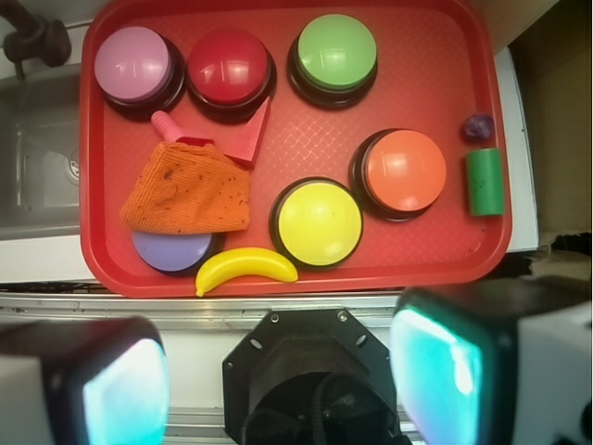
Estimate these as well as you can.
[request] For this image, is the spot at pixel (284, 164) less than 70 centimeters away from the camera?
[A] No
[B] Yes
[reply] B
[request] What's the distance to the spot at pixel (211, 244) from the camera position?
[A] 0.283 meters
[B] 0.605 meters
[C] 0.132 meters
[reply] A
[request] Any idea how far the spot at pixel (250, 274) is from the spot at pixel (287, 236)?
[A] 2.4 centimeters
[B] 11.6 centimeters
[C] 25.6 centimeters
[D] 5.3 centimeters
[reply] D
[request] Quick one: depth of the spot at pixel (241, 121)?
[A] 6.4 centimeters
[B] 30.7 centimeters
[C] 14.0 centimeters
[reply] B
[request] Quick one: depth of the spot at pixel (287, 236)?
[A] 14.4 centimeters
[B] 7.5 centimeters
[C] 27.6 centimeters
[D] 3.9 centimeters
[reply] C
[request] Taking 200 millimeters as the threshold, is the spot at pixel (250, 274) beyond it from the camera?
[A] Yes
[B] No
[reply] A
